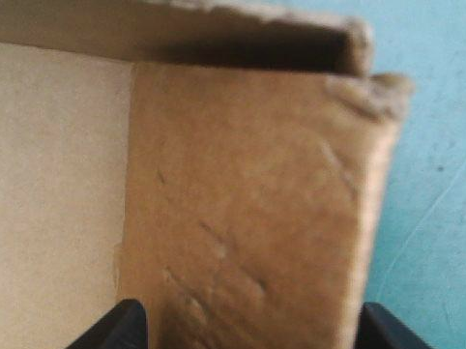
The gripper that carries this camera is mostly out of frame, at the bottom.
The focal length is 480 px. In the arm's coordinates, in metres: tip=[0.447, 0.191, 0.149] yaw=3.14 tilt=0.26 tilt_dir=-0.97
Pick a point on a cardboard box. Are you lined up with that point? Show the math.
Cardboard box: pixel (248, 121)
Where the gripper would land: (249, 335)
Gap right in the image ≈ 0.001 m
Gap up in the image ≈ 0.054 m
Image right, in the arm's axes = (cos(yaw), sin(yaw)) = (cos(3.14), sin(3.14)) = (-1.000, 0.002)
Image up, in the arm's axes = (-sin(yaw), cos(yaw)) = (-0.002, -1.000)
Move = gap right · image right + gap up · image up = 0.001 · (-1.000, 0.002) + 0.054 · (-0.002, -1.000) = (-0.001, -0.054) m
Target = tip + move = (0.447, 0.191) + (-0.001, -0.054) = (0.446, 0.137) m
Length of the move = √((-0.001)² + (-0.054)²) = 0.054 m
Lined up (within 0.02 m)? 0.054 ≥ 0.02, so no
